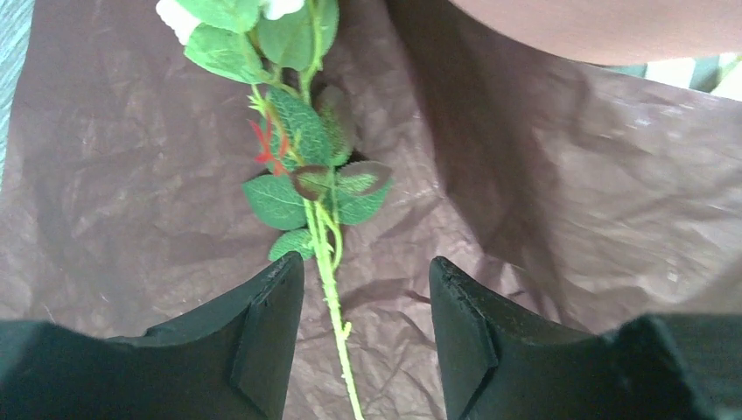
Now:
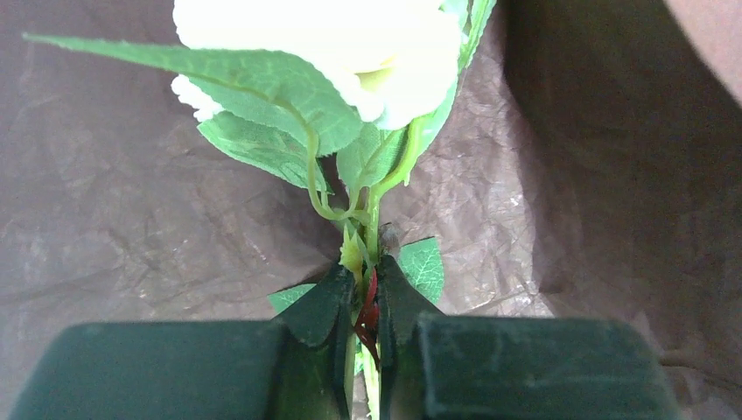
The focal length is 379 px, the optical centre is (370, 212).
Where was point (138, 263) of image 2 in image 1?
[152, 146]
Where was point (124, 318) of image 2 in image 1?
[140, 190]
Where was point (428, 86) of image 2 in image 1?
out of view
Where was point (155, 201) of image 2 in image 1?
[164, 101]
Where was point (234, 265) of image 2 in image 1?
[214, 154]
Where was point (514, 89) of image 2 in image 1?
[397, 28]
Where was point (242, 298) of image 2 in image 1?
[219, 182]
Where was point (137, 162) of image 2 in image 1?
[155, 72]
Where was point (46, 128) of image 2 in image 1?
[104, 47]
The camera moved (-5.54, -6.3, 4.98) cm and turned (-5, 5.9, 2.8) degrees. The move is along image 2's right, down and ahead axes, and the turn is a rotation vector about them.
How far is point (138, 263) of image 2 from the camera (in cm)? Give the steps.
Same point in image 1: (152, 146)
Lens distortion: small
With the camera's turn undone = (152, 146) rotated by (5, -5.9, -2.8) degrees = (87, 118)
Disparity in y = 118 - 263 = -145 px
Pixels from centre = 118 - 212 = -94 px
Depth = (focal length × move down - pixels from centre × move ahead) / disparity = (379 × (-6.3) - (-94) × 4.98) / (-145) = (-2387.7 - (-468.12)) / (-145) = -1919.58 / (-145) = 13.2 cm
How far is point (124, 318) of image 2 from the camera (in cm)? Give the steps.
Same point in image 1: (140, 190)
Lens distortion: small
With the camera's turn undone = (140, 190) rotated by (5, -5.9, -2.8) degrees = (79, 167)
Disparity in y = 167 - 318 = -151 px
Pixels from centre = 167 - 212 = -45 px
Depth = (focal length × move down - pixels from centre × move ahead) / disparity = (379 × (-6.3) - (-45) × 4.98) / (-151) = (-2387.7 - (-224.1)) / (-151) = -2163.6 / (-151) = 14.3 cm
